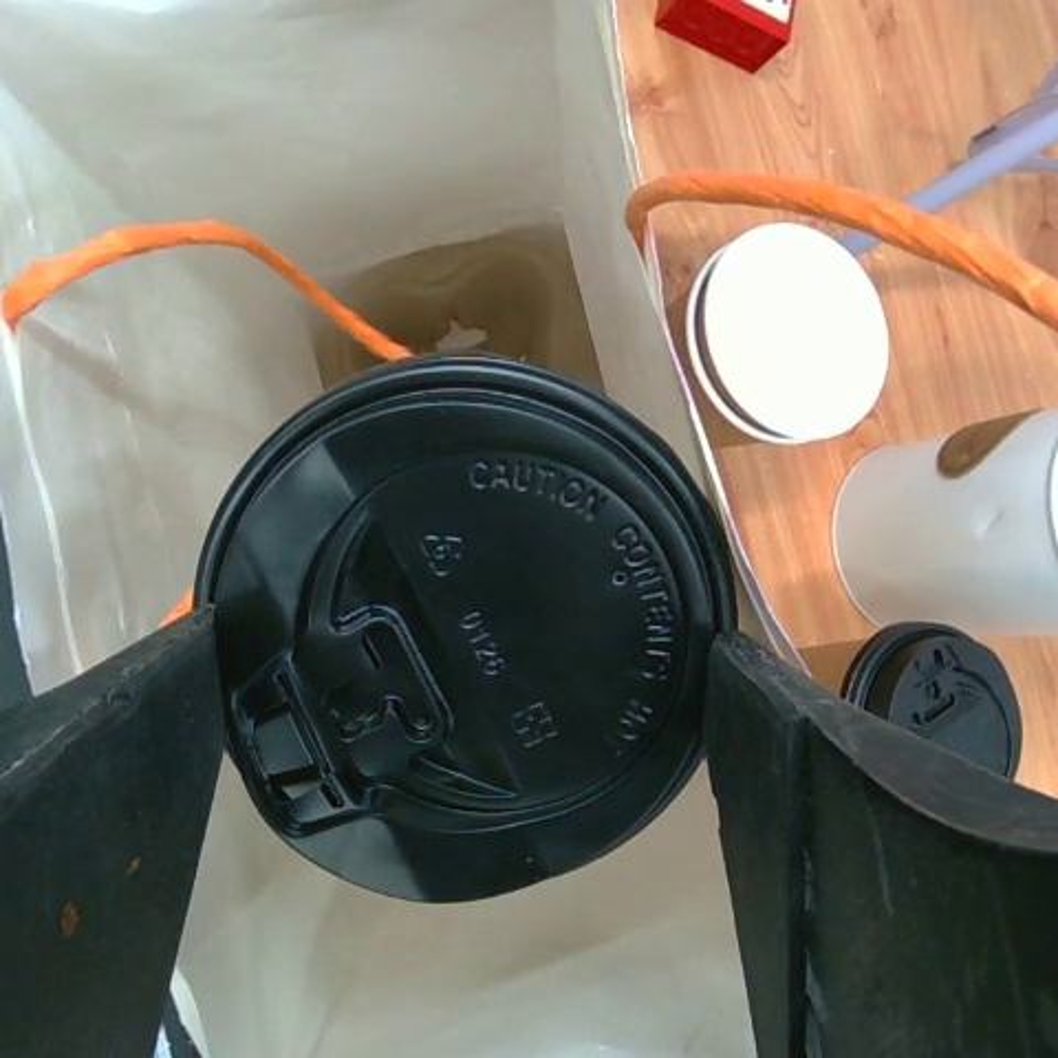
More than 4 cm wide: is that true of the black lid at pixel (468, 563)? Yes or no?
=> Yes.
